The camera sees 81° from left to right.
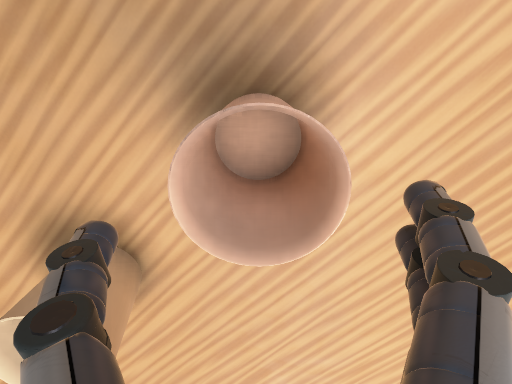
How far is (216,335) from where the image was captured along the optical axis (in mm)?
318

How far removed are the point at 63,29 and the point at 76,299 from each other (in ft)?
0.60

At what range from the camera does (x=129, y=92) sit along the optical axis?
203mm

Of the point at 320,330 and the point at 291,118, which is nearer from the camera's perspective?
the point at 291,118

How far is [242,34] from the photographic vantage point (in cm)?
18.7

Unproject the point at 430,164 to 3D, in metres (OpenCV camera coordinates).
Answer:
(0.133, -0.021, 0.228)

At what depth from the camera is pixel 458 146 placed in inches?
8.72

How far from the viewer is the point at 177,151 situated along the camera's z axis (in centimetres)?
13.0

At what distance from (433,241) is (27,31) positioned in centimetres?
24.6

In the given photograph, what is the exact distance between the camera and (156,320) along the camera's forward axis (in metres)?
0.31

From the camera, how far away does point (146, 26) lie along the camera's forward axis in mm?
185

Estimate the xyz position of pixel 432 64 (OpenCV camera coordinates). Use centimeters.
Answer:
(11.6, -8.4, 19.6)

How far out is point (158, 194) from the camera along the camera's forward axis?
0.786 ft

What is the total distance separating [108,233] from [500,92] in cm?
25.5

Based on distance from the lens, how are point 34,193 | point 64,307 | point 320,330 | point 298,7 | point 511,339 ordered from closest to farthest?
point 511,339 < point 64,307 < point 298,7 < point 34,193 < point 320,330

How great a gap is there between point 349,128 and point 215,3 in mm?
120

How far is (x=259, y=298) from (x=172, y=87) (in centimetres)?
20.7

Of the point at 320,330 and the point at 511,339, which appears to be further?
the point at 320,330

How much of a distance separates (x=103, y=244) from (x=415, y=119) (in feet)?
0.69

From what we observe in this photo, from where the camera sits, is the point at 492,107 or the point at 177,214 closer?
the point at 177,214

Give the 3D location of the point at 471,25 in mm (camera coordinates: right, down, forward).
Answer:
(134, -103, 185)

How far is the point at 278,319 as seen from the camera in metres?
0.31

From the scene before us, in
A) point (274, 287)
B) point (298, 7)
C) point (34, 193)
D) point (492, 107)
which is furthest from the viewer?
point (274, 287)
